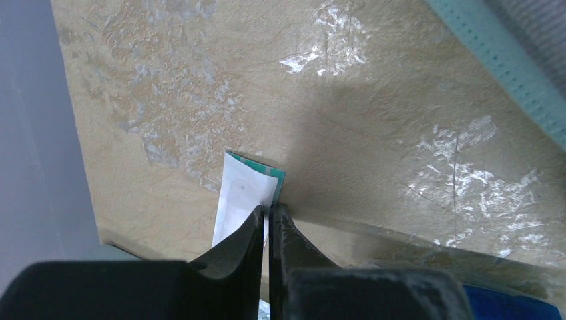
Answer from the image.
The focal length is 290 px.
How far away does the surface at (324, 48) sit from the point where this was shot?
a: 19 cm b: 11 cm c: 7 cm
b
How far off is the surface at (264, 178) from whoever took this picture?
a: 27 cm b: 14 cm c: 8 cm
b
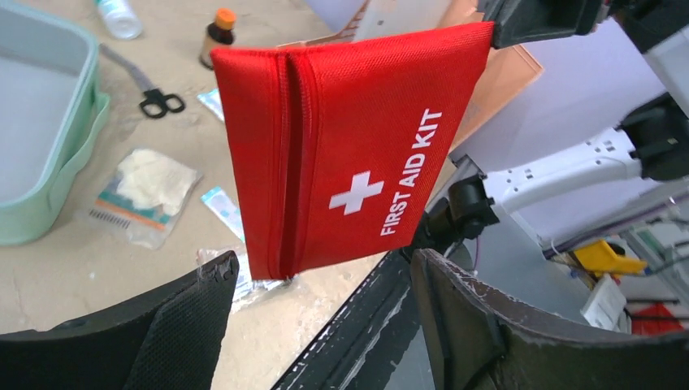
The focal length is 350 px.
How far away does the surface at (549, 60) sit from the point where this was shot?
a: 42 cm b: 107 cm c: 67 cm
c
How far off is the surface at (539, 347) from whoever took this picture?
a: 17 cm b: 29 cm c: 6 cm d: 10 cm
c
